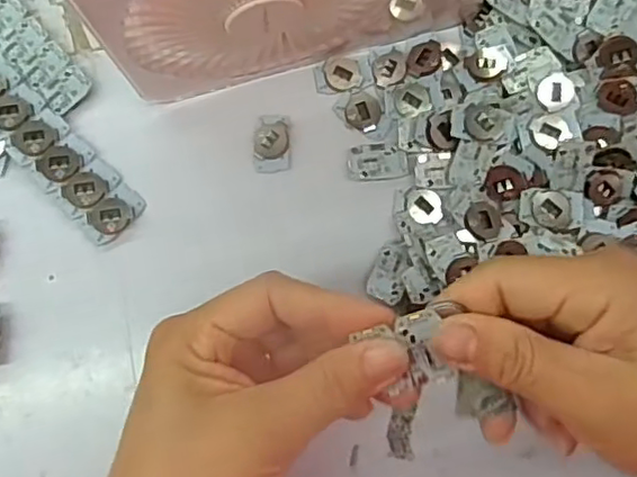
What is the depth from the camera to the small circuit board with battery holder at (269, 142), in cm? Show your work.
Edge pixels: (271, 117), (271, 173)
Actual size across the view ~ 2.9 cm
Size in the image = 173 - 117 = 56 px
Focal length ~ 670 px
Depth = focal length * actual size / size in the image = 670 * 2.9 / 56 = 34.7 cm
